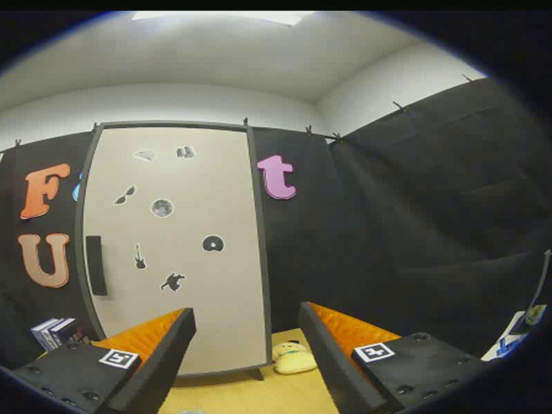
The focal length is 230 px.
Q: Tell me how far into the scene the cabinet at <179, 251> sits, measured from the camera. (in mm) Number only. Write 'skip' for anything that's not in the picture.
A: 394
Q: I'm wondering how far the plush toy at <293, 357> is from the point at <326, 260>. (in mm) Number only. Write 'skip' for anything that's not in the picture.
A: 658
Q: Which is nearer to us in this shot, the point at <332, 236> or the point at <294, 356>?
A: point at <294, 356>
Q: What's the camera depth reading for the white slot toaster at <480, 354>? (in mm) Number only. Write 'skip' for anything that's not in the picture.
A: skip
